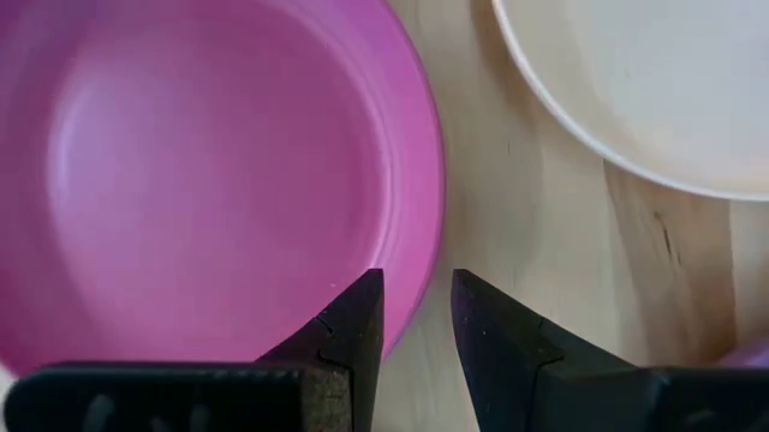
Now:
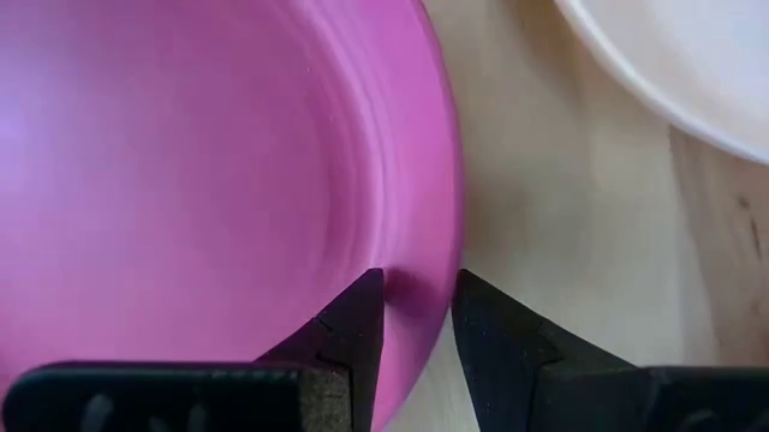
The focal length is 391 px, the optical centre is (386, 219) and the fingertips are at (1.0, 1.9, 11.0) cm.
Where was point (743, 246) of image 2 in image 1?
[658, 248]
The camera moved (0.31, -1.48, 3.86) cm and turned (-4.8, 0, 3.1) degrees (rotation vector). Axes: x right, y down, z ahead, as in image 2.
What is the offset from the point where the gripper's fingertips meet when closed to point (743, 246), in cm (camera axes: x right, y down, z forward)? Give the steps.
Match in image 1: (658, 248)
Lens distortion: small
Without the rotation = (658, 248) rotated by (4.8, 0, -3.1) degrees = (658, 200)
Shift in x = 658 − 743 = -85 px
Pixels from centre = 658 − 386 = 272 px
Depth = (focal length × move right − pixels from centre × move ahead) / shift = (391 × 0.31 − 272 × 3.86) / (-85) = (121.21 − 1049.92) / (-85) = -928.71 / (-85) = 10.9 cm
Right of the camera ≈ 10.1 cm
Down from the camera ≈ 0.8 cm
Offset = (right, down, depth) − fingertips = (10.1, 0.8, 10.9) − (1.0, 1.9, 11.0) = (9.1, -1.1, -0.1) cm
Is that point where the fingertips would close? no
